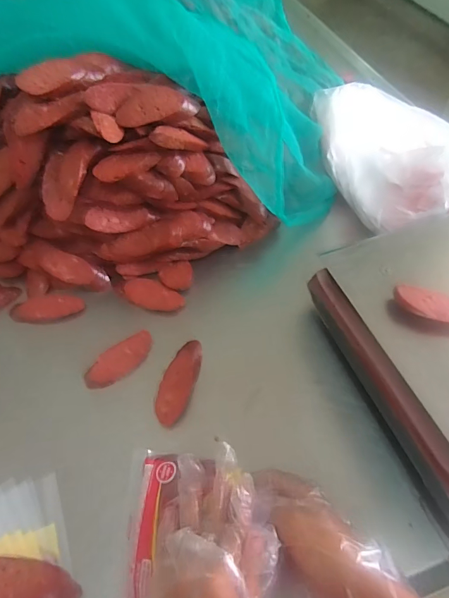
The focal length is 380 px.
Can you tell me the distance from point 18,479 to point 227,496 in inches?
9.16

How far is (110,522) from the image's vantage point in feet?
1.241

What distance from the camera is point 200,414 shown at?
440mm

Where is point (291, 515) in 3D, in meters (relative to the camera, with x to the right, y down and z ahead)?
(0.055, 0.177, 0.313)

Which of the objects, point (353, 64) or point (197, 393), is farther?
point (353, 64)

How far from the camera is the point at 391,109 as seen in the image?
66.9 centimetres

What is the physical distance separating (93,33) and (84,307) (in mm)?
359

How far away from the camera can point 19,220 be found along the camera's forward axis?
1.682ft

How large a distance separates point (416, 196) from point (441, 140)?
179mm

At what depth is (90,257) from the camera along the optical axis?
0.546 metres

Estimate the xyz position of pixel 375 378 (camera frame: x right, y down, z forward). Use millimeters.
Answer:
(157, 83, 394)

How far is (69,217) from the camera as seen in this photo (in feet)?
1.611

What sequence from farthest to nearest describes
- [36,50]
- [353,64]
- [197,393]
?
[353,64] > [36,50] > [197,393]

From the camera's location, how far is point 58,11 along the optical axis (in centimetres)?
51.4

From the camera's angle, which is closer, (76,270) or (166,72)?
(166,72)

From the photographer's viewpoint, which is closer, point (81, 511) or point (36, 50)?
point (81, 511)

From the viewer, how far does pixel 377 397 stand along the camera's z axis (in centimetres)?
39.8

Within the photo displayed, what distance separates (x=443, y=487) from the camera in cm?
33.5

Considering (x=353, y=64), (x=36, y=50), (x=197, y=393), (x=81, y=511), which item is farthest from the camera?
(x=353, y=64)

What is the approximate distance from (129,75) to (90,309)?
0.306 m

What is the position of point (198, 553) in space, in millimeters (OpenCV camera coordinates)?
(-20, 196, 293)

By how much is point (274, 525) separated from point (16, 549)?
0.829 ft
